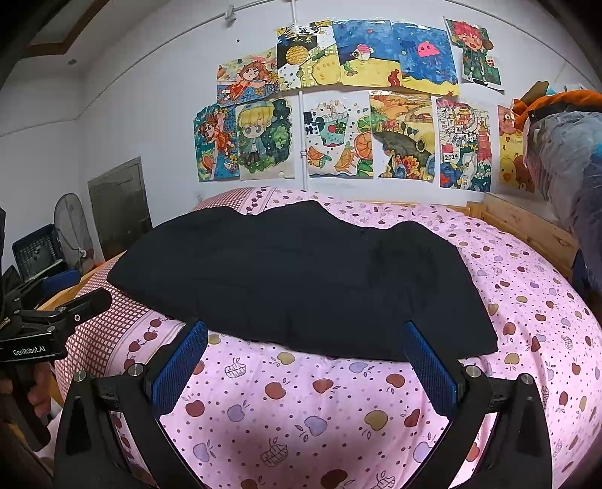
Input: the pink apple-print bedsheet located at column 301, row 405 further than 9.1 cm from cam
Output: Yep
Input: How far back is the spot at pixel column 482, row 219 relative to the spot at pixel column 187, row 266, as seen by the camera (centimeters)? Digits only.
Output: 41.3
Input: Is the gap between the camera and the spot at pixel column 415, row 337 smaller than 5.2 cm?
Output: Nope
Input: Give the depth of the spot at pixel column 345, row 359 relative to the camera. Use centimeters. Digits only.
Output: 22.1
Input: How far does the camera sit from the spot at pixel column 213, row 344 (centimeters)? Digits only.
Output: 23.1
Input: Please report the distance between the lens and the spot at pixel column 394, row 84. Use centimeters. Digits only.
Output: 65.6
